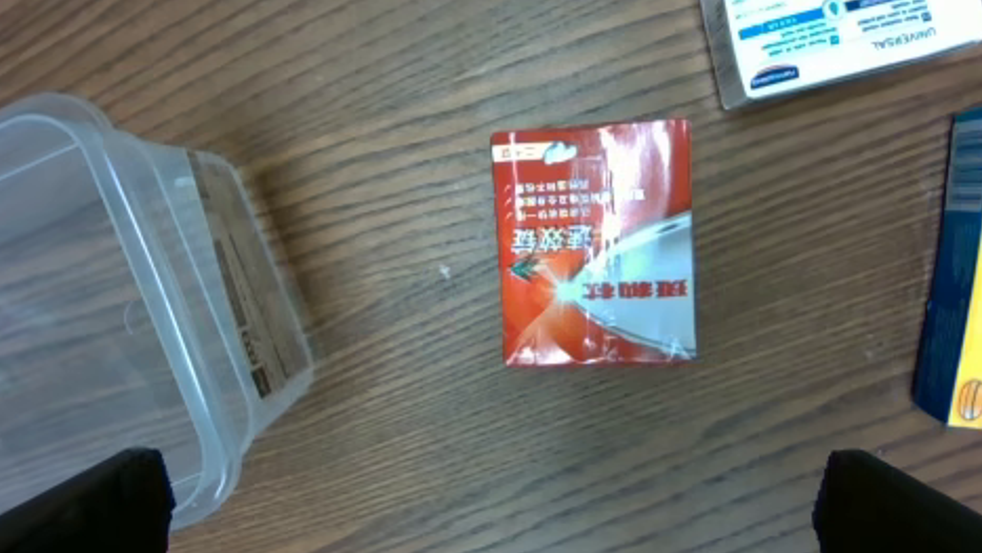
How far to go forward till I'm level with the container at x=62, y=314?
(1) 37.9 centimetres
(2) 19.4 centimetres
2
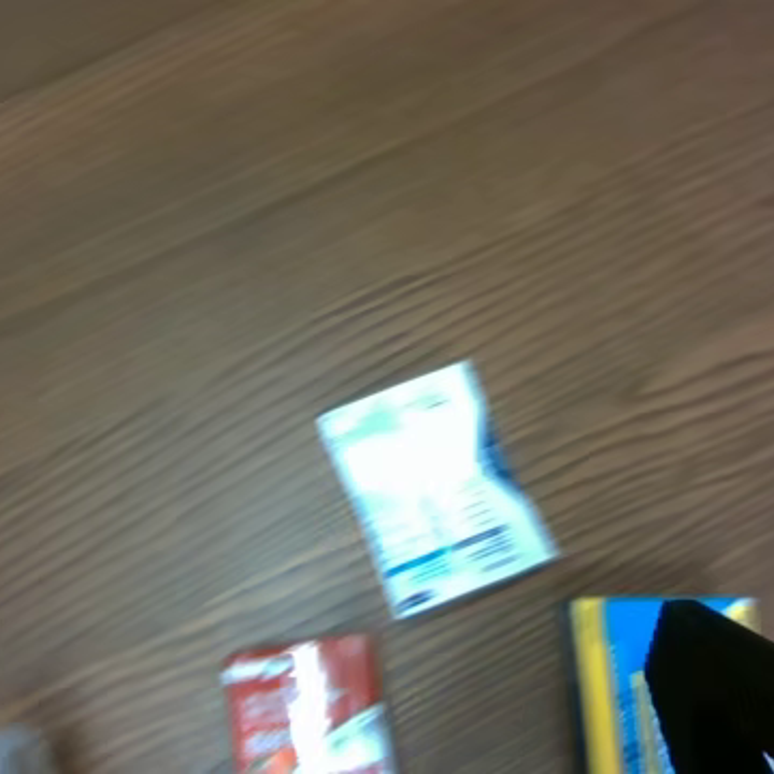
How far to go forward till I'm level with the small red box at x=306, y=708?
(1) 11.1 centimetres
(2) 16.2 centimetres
2
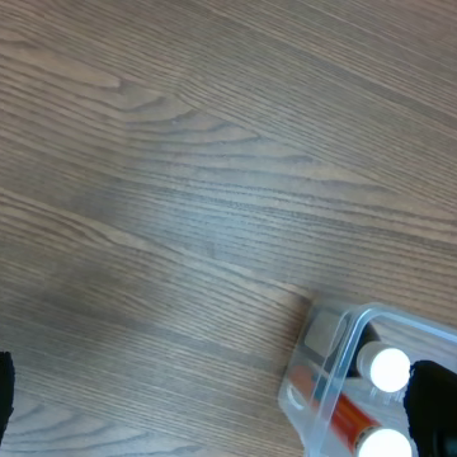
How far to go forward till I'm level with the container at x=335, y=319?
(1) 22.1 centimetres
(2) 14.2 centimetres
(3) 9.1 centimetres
1
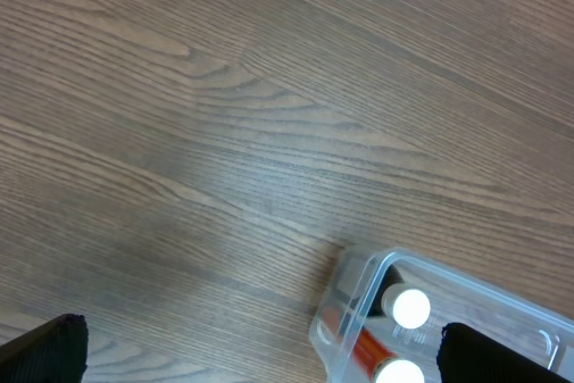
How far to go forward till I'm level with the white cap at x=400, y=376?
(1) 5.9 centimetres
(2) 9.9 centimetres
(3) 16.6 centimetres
2
